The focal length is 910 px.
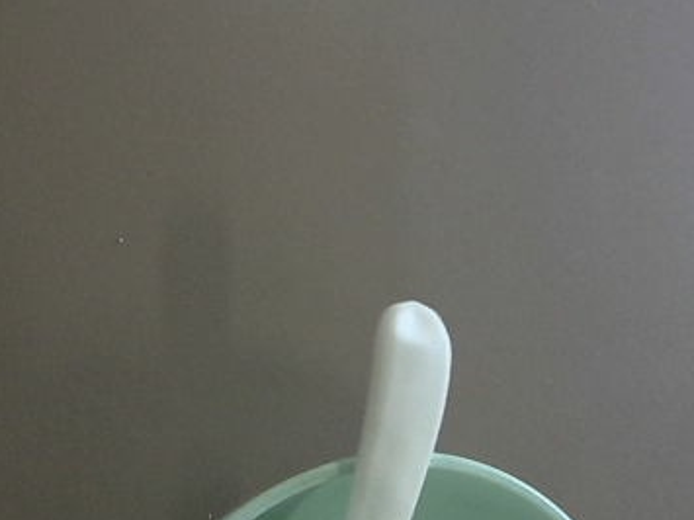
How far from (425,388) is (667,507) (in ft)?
0.402

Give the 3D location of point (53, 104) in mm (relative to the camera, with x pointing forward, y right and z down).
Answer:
(238, -75, -40)

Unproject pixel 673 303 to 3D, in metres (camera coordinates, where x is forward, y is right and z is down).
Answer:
(0.303, 0.111, 0.015)

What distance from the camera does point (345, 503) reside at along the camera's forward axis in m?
0.229

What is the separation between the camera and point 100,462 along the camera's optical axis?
23.0 centimetres

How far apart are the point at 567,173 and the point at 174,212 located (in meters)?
0.129

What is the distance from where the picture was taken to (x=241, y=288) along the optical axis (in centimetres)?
24.9

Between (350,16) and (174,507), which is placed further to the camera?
(350,16)

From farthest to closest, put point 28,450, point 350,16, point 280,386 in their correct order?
1. point 350,16
2. point 280,386
3. point 28,450

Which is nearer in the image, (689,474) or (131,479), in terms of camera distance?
(131,479)

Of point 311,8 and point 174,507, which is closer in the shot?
point 174,507

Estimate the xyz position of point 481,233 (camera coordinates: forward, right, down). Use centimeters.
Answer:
(28.0, 4.2, -0.8)

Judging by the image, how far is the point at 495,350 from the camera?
0.276m

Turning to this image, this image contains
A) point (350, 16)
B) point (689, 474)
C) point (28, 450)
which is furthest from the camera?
point (689, 474)

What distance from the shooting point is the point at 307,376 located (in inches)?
9.94

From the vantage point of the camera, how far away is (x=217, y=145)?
25.2cm

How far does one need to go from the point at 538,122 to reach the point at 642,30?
2.29 inches

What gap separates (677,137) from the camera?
314 millimetres

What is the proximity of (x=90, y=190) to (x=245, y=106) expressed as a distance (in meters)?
0.049

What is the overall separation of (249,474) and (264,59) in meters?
0.115

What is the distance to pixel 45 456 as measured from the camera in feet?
0.740

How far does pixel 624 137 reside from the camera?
305 millimetres

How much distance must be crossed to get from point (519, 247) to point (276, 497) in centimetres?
11.5
